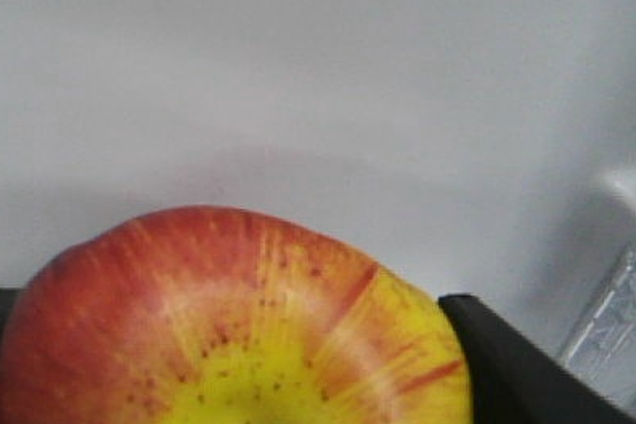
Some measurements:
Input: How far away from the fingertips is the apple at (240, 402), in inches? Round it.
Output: 1 inch
